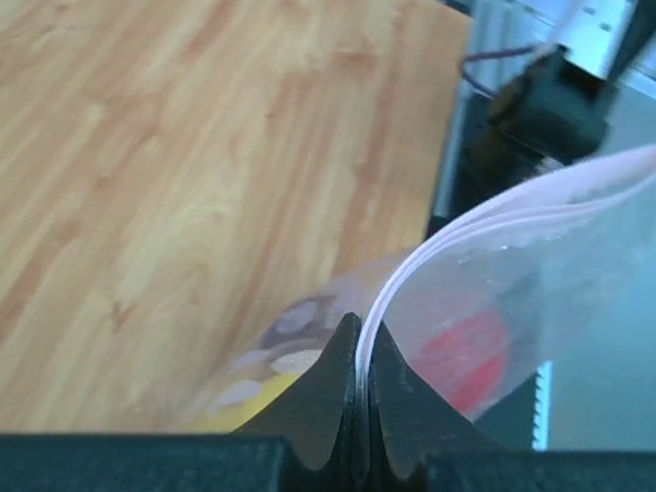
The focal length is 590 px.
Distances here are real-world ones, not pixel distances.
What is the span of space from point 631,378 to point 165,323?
16.08 inches

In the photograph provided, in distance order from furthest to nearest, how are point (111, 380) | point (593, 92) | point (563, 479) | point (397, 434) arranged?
point (593, 92)
point (111, 380)
point (397, 434)
point (563, 479)

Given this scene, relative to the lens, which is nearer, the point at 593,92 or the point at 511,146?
the point at 593,92

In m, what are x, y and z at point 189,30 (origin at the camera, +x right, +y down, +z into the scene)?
(-0.129, -0.202, 0.561)

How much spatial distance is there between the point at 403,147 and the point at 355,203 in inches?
3.61

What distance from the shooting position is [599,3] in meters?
0.444

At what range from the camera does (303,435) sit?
7.9cm

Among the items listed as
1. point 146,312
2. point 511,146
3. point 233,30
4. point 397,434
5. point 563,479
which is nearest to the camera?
point 563,479

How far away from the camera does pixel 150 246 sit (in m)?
0.445

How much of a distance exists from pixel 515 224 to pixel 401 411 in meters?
0.093

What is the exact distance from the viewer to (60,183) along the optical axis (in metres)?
0.448

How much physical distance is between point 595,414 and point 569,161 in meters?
0.218

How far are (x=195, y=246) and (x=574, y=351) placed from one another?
339 millimetres

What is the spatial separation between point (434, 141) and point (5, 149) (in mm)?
375

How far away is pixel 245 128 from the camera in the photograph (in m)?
0.524

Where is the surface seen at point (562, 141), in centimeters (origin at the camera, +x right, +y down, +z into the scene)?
(18.8, -8.4, 46.1)

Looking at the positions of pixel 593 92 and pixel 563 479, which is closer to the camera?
pixel 563 479

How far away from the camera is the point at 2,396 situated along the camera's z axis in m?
0.368

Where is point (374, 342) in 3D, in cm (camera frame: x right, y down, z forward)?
(1.0, 2.1, 12.5)

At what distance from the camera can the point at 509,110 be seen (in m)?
0.471

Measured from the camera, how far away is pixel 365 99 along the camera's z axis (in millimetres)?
587

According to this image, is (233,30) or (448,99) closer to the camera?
(233,30)

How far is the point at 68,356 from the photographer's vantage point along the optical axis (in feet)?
1.282
